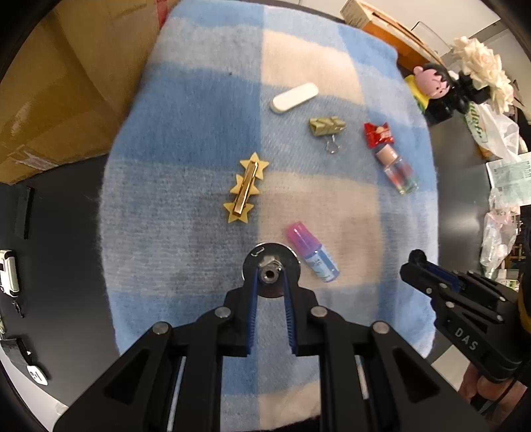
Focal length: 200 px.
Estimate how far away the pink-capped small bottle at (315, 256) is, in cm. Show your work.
Physical size ≈ 5.8 cm
Edge pixels: (291, 224), (333, 280)
Size in pixels = √((333 − 291)² + (280 − 224)²) = 70 px
Depth = focal length × physical size / size in pixels = 200 × 5.8 / 70 = 16.6 cm
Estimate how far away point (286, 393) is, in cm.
15.0
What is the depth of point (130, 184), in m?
0.12
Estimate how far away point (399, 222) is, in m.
0.20
